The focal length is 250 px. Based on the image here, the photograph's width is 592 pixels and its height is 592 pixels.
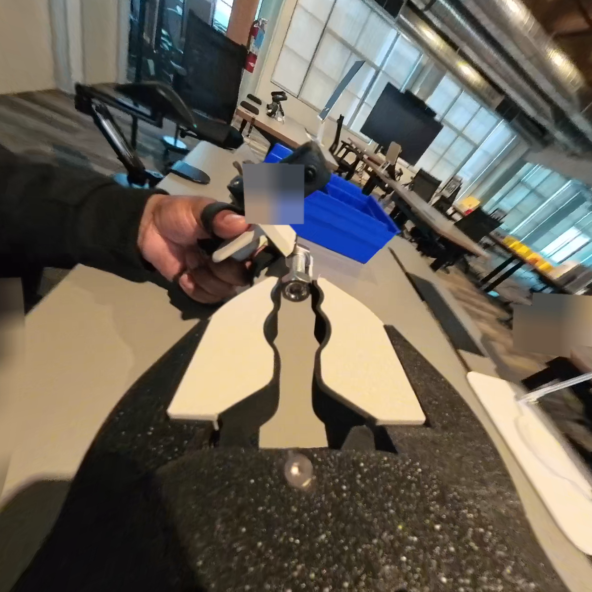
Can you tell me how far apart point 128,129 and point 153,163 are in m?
0.631

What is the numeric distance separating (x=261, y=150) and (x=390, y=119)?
311.3cm

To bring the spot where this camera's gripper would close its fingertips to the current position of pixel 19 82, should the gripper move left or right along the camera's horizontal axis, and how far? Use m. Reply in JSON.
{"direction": "left", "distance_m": 2.086}

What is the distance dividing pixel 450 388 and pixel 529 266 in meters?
4.965

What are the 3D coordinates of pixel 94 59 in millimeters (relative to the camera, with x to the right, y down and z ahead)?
(-2074, -2436, 2560)

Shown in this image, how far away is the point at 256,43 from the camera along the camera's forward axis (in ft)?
7.168

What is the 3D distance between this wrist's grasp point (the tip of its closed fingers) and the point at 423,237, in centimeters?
281.5

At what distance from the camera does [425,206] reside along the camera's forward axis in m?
2.984

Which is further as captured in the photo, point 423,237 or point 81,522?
point 423,237

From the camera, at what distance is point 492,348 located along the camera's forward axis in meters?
0.574

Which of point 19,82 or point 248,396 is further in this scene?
point 19,82

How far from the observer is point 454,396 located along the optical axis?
0.220 feet

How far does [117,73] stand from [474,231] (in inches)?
184.86

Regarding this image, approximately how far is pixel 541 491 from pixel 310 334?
345 millimetres

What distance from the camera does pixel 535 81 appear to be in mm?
3975

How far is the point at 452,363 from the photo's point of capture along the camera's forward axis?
17.34 inches

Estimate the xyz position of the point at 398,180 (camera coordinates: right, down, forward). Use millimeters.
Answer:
(1535, -1729, 3719)

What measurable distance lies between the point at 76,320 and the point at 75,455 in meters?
0.106

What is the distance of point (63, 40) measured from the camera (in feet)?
6.770

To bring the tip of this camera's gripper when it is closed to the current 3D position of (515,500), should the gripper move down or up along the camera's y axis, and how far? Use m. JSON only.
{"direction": "down", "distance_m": 0.050}

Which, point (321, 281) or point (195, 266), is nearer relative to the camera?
point (321, 281)

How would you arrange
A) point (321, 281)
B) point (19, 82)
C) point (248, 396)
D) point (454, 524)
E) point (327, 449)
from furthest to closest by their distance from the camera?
point (19, 82) → point (327, 449) → point (321, 281) → point (248, 396) → point (454, 524)

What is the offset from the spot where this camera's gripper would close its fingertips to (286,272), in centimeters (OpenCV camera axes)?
(-0.7, -0.8, 5.8)

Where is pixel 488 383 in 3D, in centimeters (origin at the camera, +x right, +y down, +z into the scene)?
(34.2, 15.5, 44.2)

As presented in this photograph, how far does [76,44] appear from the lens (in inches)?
85.06

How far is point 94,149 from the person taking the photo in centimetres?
184.3

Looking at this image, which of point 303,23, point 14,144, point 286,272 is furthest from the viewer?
point 303,23
